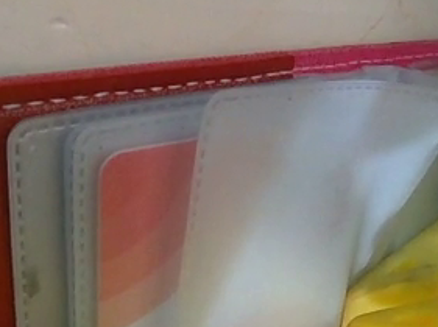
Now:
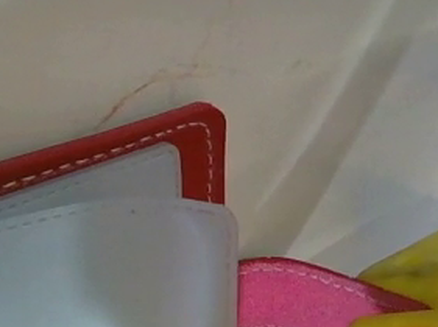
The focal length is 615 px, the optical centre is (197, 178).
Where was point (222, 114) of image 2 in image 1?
out of view
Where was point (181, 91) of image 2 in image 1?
out of view
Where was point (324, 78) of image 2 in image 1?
out of view
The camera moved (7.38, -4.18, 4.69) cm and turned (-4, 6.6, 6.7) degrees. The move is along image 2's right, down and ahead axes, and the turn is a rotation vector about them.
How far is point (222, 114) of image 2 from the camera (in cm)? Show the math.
Match in image 1: out of view, so can't triangulate
Estimated depth ≈ 11.5 cm
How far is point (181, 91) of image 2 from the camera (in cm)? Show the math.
Match in image 1: out of view, so can't triangulate
Estimated depth ≈ 11.0 cm
